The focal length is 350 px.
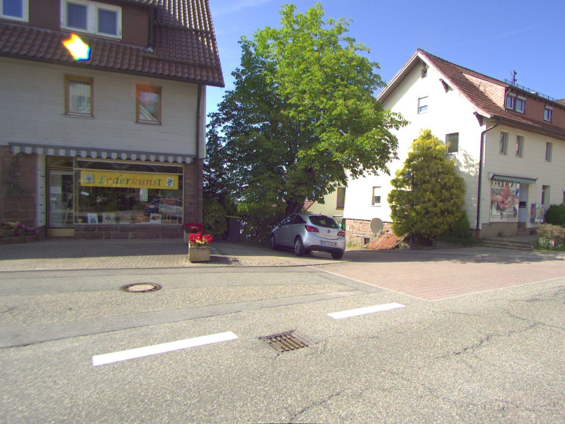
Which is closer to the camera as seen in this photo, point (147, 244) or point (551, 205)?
point (147, 244)

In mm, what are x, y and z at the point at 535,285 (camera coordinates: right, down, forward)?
(5251, 1468, 7081)

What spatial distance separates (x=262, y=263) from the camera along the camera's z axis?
28.7 feet

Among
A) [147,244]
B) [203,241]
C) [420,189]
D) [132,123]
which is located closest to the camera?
[203,241]

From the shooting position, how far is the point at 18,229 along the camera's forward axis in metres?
10.9

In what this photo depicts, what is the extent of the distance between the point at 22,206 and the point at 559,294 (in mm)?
14221

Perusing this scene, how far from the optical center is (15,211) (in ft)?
36.3

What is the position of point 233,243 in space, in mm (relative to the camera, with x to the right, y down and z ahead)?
(-1761, 1108, 12727)

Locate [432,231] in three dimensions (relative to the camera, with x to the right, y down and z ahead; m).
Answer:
(8.00, 1.00, 18.40)

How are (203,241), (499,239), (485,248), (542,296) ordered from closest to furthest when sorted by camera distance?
(542,296), (203,241), (485,248), (499,239)

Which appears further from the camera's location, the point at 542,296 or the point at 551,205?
the point at 551,205

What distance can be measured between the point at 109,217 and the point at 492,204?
21.4 metres

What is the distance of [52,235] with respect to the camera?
11854 mm

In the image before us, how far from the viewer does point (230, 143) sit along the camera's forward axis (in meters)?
14.0

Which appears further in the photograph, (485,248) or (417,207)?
(417,207)

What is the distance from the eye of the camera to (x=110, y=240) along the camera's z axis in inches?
441

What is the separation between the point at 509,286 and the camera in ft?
23.4

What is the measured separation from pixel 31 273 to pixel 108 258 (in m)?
1.72

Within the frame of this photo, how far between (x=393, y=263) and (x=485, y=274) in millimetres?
2338

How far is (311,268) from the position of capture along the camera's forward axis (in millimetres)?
8579

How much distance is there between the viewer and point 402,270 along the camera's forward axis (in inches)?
341

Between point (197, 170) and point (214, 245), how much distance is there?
3237mm

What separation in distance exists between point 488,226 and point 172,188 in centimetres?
1578
